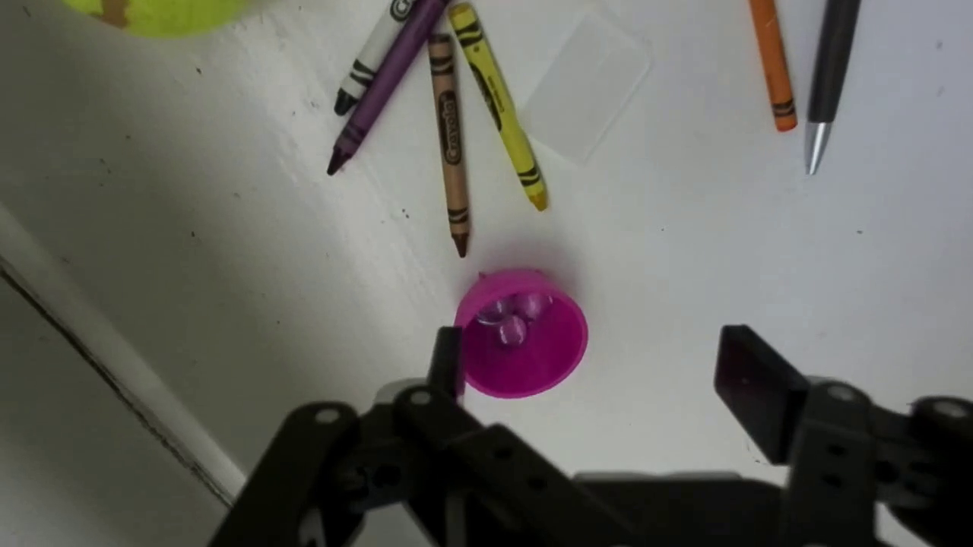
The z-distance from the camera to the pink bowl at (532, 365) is 258 mm.
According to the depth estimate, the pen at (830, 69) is 228 mm from the camera.
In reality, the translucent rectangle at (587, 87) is 36 mm wide.
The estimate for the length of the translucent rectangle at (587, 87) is 52 mm.
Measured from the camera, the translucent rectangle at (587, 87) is 224 mm away.
